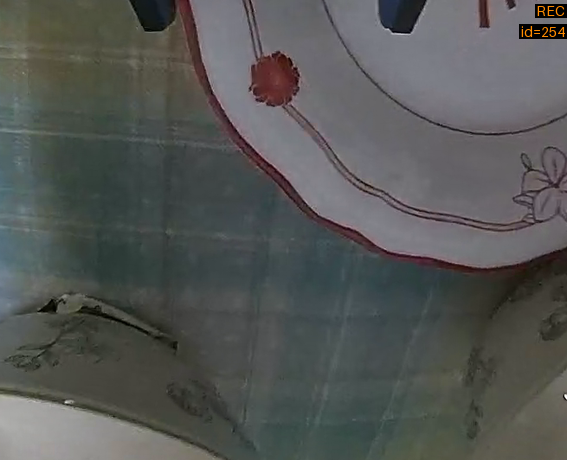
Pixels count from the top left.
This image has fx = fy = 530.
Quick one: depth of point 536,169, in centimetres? 14.4 cm
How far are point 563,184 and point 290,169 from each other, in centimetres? 8.3 cm
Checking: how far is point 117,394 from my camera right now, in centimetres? 11.0 cm
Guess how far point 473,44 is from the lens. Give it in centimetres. 13.5 cm
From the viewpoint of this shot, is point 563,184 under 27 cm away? Yes
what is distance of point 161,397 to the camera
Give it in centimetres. 11.8 cm
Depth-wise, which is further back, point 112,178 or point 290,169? Point 112,178
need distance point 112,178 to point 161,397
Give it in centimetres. 6.8 cm
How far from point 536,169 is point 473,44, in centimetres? 4.1 cm
